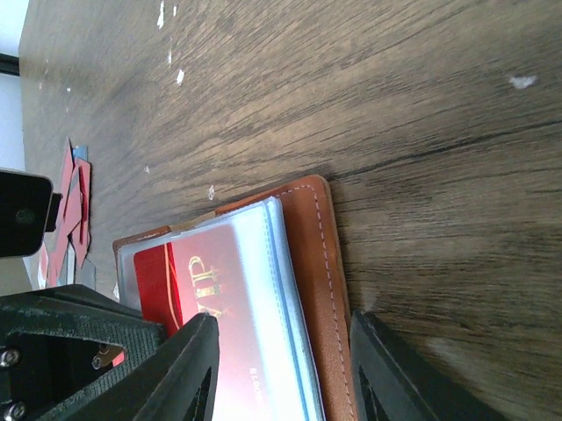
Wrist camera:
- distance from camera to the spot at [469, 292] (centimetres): 7.7
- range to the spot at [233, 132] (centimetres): 14.2
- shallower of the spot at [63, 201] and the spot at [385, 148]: spot at [385, 148]
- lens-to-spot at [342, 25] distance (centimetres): 10.0
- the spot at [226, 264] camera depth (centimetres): 12.3
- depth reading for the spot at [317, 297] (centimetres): 10.3
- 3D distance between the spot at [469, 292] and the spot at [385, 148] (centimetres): 4.1
